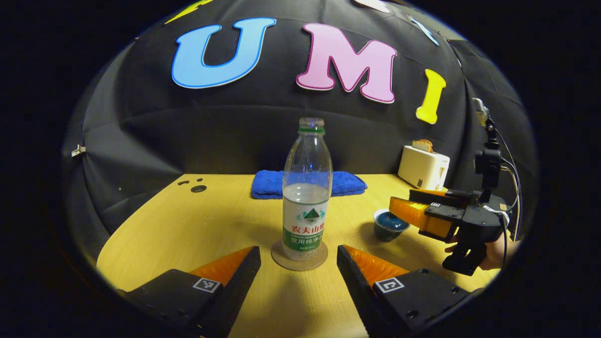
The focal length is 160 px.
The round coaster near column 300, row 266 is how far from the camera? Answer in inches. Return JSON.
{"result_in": 8.3}
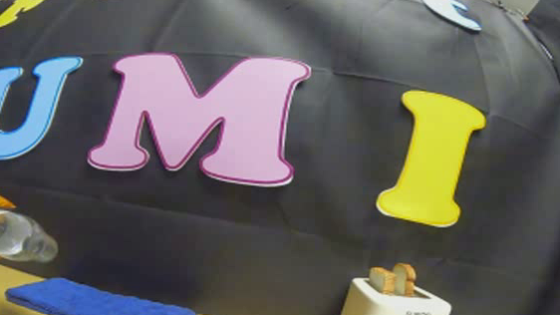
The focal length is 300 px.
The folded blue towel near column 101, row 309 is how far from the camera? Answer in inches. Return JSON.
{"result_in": 14.8}
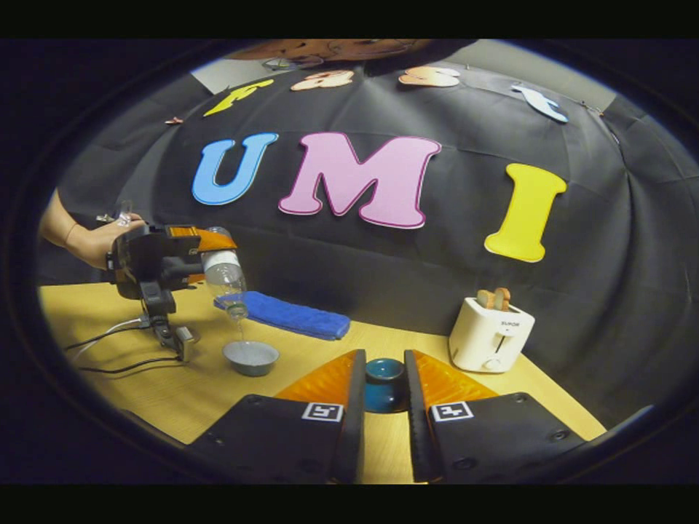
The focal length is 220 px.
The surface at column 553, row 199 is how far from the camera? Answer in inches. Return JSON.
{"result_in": 13.9}
